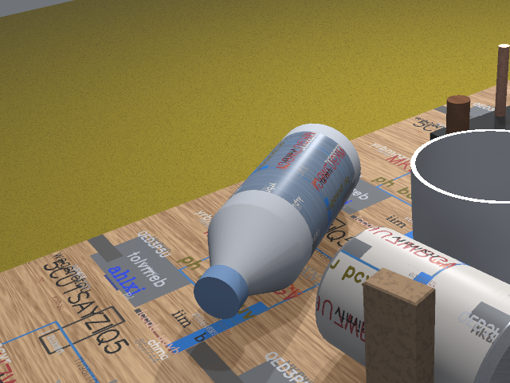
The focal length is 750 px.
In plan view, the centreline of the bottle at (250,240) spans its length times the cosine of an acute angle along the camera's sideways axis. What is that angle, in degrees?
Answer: 66
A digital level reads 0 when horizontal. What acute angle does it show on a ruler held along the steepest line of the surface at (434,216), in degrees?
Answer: 89
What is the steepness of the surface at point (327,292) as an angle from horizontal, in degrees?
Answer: 63
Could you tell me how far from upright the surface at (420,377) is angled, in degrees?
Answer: 0
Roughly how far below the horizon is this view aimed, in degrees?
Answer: 28
